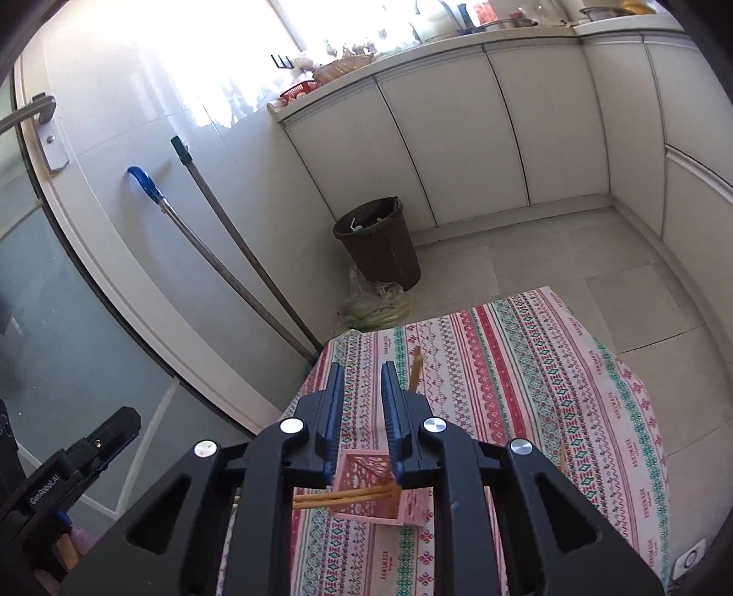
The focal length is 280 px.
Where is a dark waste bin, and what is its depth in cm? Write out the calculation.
Position in the image: (383, 251)
Edges: (351, 255), (411, 239)
Apparent size = √((411 - 351)² + (255 - 239)²) = 62 px
Real size ≈ 21.5 cm
Depth = focal length · real size / apparent size = 280 · 21.5 / 62 = 97.1 cm
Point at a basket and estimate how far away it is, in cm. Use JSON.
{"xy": [306, 85], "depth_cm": 87.1}
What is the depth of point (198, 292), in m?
0.534
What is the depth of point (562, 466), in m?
0.221
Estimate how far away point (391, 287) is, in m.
0.960
